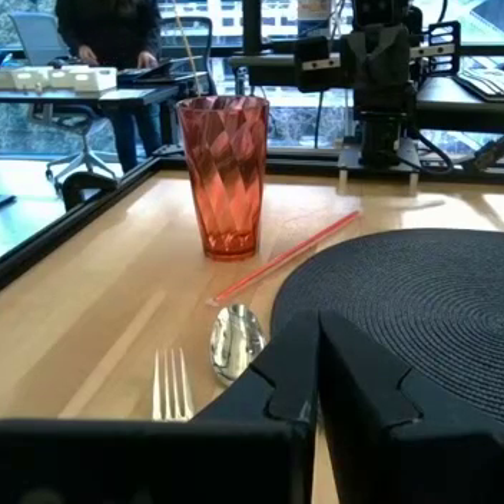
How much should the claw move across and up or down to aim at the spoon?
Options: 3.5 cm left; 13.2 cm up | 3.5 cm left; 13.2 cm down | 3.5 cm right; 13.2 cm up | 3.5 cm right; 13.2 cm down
3.5 cm left; 13.2 cm down
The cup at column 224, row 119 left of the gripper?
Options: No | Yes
Yes
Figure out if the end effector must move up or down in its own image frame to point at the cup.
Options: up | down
up
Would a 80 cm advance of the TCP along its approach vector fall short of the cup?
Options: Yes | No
No
